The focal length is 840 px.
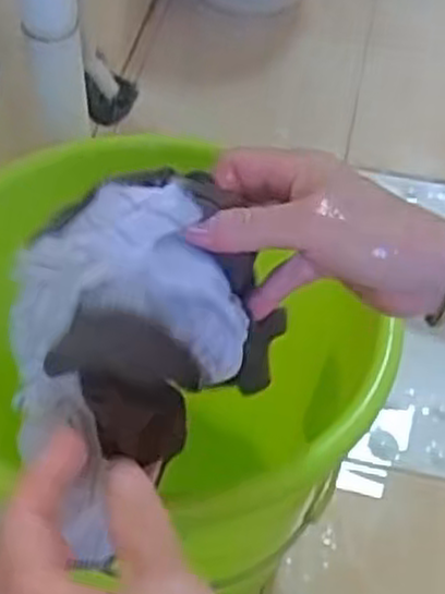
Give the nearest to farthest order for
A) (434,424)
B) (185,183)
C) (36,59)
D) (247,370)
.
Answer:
(185,183) < (247,370) < (36,59) < (434,424)

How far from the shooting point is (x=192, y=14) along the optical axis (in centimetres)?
124.1

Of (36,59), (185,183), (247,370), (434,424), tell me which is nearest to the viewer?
(185,183)

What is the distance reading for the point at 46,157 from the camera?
611mm

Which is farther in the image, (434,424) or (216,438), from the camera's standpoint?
(434,424)

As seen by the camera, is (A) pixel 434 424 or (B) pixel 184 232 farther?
(A) pixel 434 424

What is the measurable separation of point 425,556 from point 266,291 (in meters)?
0.405

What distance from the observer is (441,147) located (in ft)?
3.870

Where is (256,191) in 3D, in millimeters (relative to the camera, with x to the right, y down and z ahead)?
(17, -51, 415)

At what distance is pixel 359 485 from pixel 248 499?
0.346 m

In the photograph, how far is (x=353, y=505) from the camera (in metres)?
0.767

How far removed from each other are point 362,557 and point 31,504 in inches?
20.59

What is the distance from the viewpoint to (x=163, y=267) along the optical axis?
0.390 meters

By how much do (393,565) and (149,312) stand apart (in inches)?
18.15

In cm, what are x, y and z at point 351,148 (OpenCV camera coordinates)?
(17.0, -19.3, 111.1)

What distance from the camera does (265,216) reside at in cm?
38.1

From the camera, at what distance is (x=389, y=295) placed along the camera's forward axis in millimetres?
391

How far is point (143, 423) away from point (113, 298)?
0.059 metres

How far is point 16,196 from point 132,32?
0.714 metres

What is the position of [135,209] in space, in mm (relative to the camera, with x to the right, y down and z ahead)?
(-39, -39, 385)

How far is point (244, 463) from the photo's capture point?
769mm

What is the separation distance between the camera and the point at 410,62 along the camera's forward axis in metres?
1.160
